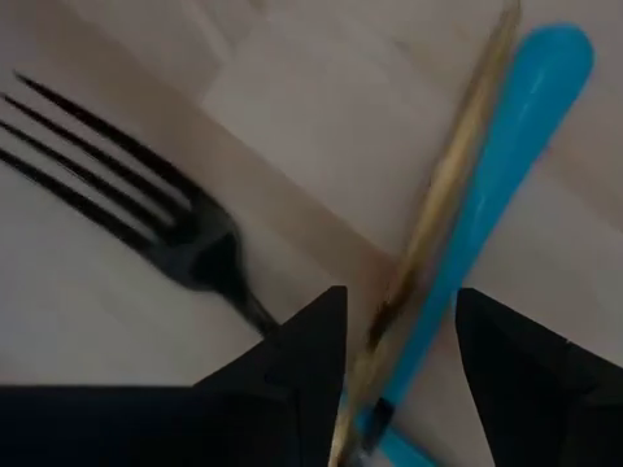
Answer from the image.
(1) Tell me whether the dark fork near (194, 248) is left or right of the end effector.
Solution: left
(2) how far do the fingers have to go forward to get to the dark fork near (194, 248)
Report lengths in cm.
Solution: 1.0
